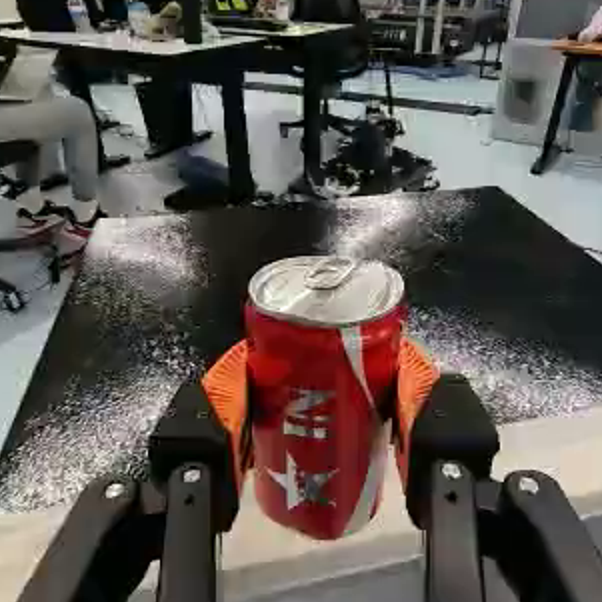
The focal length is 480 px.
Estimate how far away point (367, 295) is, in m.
0.162
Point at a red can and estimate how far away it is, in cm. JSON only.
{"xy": [325, 449], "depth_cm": 16.5}
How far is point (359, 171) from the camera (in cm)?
242.7
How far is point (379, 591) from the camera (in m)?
0.231
